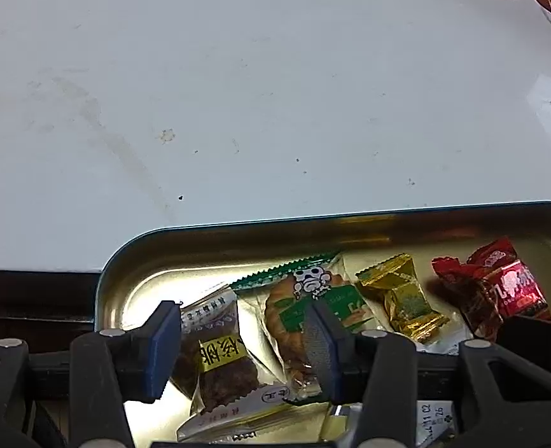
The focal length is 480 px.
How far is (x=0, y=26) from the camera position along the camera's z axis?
0.349 meters

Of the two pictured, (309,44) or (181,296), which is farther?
(309,44)

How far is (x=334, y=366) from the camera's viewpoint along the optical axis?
0.105 m

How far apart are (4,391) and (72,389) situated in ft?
0.041

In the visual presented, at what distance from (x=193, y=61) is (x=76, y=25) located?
4.60 inches

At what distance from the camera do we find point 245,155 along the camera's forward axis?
0.310m

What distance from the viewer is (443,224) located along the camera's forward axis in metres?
0.274

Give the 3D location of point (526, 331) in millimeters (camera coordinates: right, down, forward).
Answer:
(89, 39, 149)

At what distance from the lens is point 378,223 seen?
263 millimetres

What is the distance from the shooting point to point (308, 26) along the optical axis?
385 millimetres

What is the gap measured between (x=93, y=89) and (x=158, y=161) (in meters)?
0.087

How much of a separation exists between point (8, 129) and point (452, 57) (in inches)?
14.84

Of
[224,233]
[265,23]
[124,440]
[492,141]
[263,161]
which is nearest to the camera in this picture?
[124,440]

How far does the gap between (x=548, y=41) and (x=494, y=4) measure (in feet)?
0.247

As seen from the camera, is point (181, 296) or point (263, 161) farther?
point (263, 161)

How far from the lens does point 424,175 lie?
321mm

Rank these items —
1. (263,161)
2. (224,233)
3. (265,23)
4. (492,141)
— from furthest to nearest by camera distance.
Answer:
(265,23), (492,141), (263,161), (224,233)

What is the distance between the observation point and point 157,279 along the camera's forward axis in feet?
0.834

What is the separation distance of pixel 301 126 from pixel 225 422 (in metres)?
0.208

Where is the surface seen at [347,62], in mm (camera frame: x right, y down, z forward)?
(60, -131, 369)

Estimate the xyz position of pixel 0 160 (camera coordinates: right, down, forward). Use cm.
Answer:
(-18.8, -4.2, 28.4)

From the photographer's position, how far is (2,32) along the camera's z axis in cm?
34.5

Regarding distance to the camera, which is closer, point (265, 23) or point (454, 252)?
point (454, 252)
